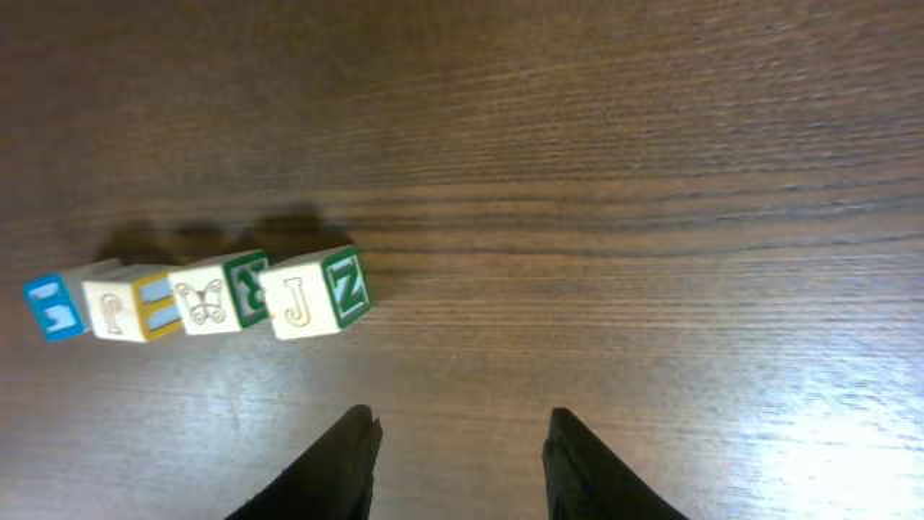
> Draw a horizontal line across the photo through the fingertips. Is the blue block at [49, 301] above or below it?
above
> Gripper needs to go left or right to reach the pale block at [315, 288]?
left
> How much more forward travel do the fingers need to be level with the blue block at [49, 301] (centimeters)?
12.2
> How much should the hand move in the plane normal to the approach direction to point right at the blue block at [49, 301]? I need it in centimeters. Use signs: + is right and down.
-19.8, 4.1
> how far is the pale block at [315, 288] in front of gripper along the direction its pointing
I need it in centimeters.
8.5
